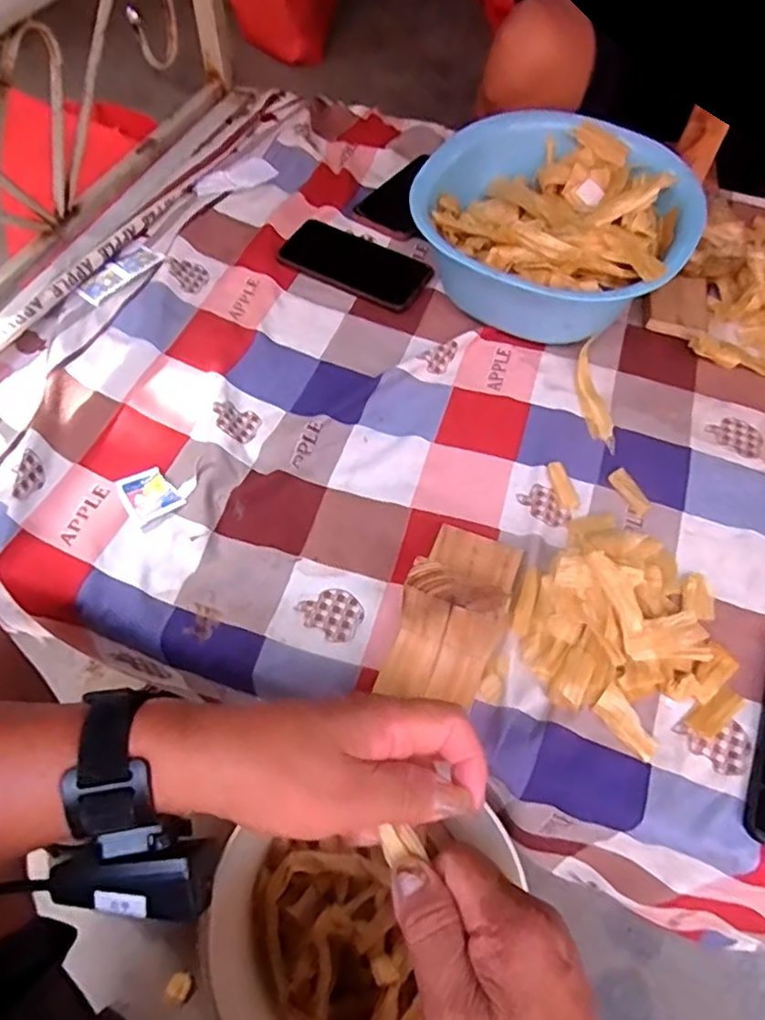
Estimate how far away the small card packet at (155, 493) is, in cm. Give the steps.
Endpoints: (128, 514), (180, 488)
Real size ≈ 5.1 cm
Apparent size = sqrt((180 - 128)^2 + (514 - 488)^2) = 58 px
Focal length ≈ 630 px
Distance = focal length * real size / apparent size = 630 * 5.1 / 58 = 55.4 cm
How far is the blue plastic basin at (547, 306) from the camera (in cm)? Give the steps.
Endpoints: (410, 212), (706, 212)
Real size ≈ 31.2 cm
Apparent size = 706 - 410 = 296 px
Distance = focal length * real size / apparent size = 630 * 31.2 / 296 = 66.4 cm
